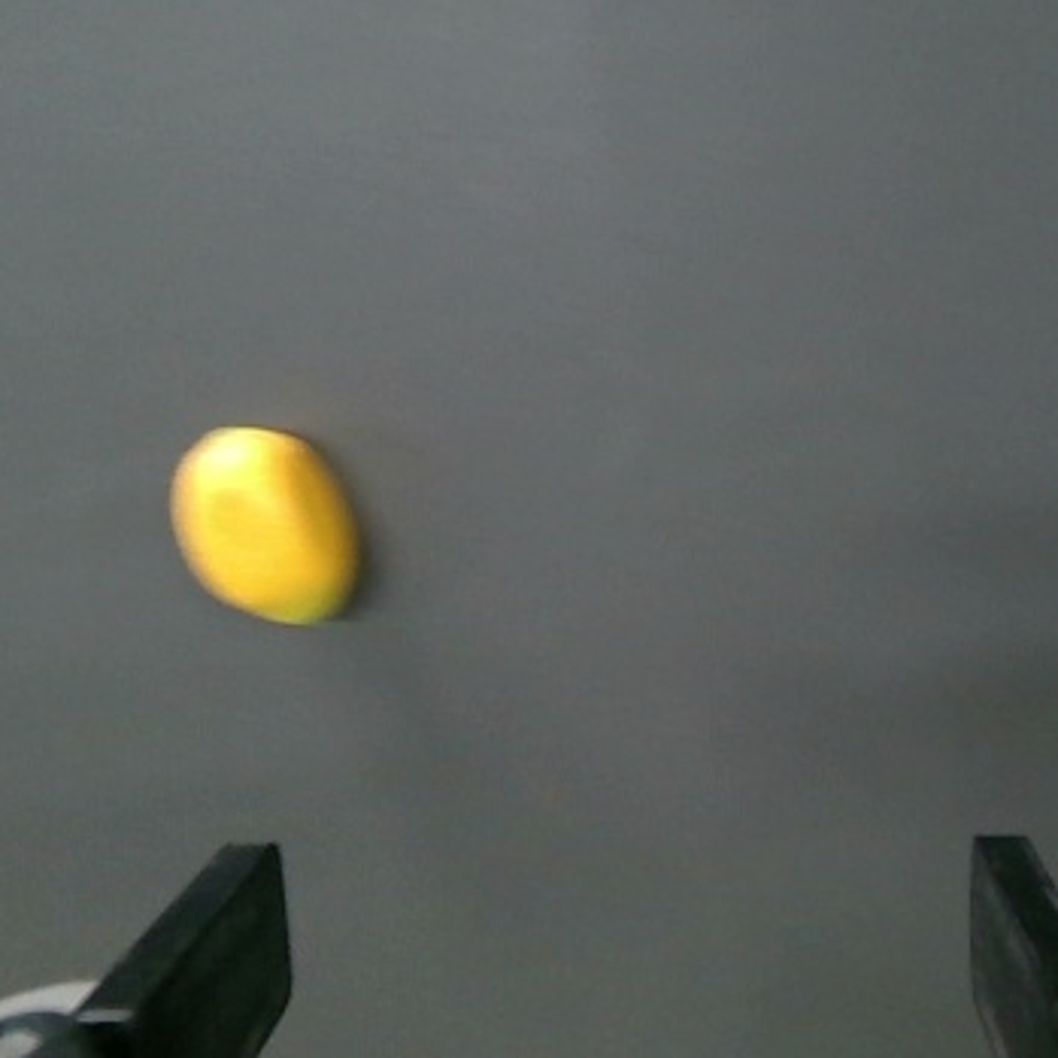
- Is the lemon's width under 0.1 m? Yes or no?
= yes
